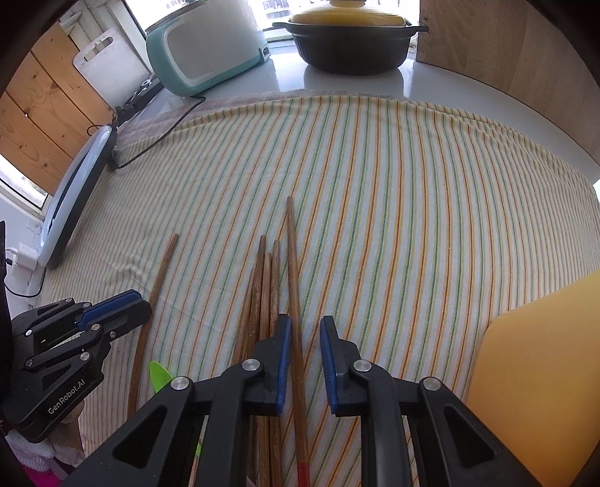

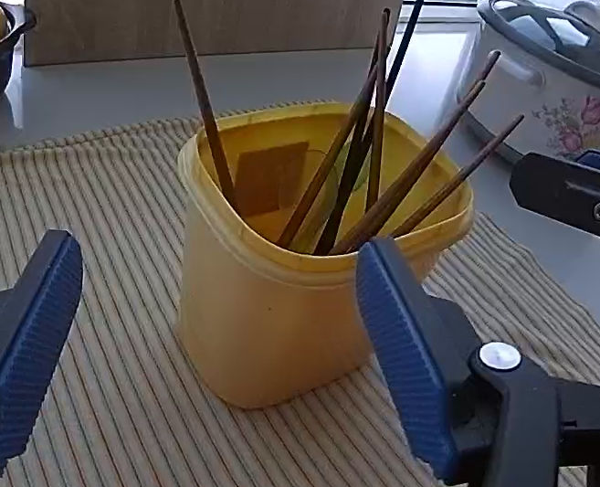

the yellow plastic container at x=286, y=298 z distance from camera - 244 millimeters
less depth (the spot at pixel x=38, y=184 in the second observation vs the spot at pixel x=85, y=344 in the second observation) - The spot at pixel x=85, y=344 in the second observation
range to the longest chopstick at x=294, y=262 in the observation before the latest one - 140 millimeters
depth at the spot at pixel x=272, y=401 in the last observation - 326 millimeters
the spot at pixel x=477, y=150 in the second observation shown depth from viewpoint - 647 millimeters
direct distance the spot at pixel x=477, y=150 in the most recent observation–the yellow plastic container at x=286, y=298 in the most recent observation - 476 millimeters
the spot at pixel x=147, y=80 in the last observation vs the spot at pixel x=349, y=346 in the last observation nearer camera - The spot at pixel x=349, y=346 in the last observation
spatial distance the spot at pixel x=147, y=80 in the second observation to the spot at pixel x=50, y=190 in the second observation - 229 millimeters
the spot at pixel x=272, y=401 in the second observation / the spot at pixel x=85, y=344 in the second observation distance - 116 millimeters
